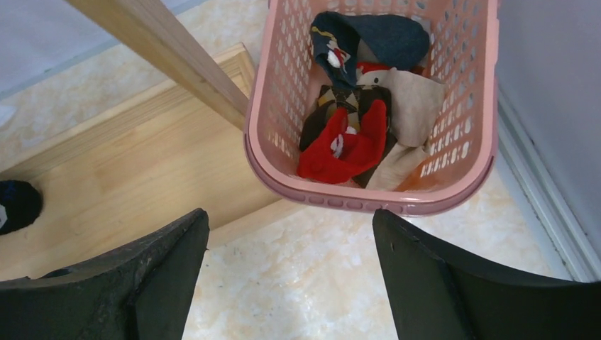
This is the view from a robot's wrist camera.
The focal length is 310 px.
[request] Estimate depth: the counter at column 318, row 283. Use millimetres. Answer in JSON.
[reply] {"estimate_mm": 397}
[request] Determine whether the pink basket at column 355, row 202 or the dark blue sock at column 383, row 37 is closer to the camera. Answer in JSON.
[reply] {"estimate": "pink basket"}
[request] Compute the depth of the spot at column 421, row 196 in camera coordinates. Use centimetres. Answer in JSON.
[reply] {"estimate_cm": 22.6}
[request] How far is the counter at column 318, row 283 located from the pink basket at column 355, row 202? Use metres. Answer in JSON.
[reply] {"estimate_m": 0.202}
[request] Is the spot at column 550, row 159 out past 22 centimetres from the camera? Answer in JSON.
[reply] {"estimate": true}
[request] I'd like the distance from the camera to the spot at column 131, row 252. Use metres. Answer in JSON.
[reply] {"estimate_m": 0.090}
